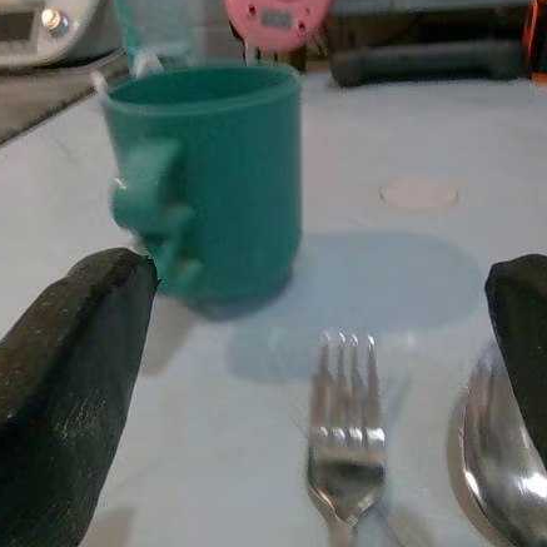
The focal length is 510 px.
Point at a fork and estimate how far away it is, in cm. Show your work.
Pixel: (347, 453)
Opposite edges: (308, 436), (384, 440)
Apparent span = √((384 - 308)² + (440 - 436)²) = 76 px
Real span ≈ 2.3 cm
Depth = focal length × real span / apparent span = 510 × 2.3 / 76 = 15.4 cm
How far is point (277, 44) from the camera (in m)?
0.557
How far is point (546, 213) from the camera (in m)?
0.272
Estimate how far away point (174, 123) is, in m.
0.163
